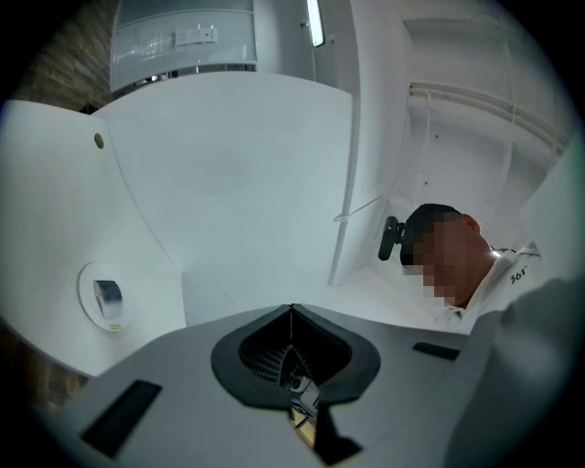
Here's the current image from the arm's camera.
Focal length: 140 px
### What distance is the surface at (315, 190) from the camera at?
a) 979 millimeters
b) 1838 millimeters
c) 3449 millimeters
a

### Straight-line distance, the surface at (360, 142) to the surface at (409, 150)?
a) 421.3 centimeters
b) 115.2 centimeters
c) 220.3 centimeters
b

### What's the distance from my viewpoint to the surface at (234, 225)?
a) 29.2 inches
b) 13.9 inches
a

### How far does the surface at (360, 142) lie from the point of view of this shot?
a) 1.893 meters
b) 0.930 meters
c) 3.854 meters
b

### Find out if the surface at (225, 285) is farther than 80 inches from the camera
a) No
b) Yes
a

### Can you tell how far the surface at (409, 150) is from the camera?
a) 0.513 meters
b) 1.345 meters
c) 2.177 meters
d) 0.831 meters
b

